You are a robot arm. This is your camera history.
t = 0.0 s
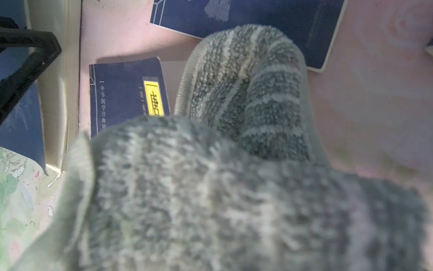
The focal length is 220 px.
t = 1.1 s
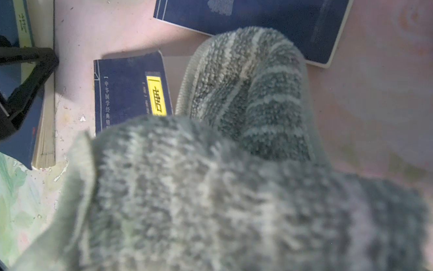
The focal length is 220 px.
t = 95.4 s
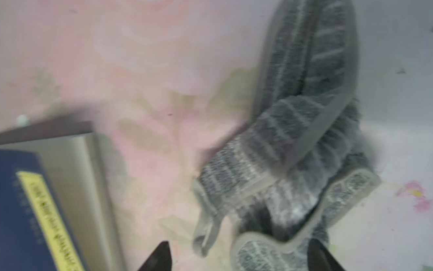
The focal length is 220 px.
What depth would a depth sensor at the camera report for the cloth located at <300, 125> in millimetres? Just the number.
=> 111
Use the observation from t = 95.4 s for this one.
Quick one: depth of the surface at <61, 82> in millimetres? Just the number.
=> 171
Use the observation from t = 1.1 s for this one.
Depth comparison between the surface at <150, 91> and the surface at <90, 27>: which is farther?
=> surface at <90, 27>
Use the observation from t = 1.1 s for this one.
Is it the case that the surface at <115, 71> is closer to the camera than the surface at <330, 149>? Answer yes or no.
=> no
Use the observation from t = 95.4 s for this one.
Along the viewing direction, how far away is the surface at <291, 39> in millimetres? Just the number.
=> 148
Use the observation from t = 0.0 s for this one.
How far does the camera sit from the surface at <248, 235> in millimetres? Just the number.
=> 59
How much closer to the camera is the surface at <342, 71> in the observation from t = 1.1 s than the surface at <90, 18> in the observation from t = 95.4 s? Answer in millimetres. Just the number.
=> 33
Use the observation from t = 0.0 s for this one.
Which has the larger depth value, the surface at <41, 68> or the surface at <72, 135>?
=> surface at <72, 135>
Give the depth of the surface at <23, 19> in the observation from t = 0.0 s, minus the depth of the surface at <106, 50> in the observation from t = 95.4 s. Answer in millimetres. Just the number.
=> 55
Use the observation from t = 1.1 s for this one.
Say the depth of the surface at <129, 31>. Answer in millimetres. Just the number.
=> 190
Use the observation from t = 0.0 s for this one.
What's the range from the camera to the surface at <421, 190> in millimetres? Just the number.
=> 122
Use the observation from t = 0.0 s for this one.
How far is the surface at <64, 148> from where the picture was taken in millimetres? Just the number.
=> 242
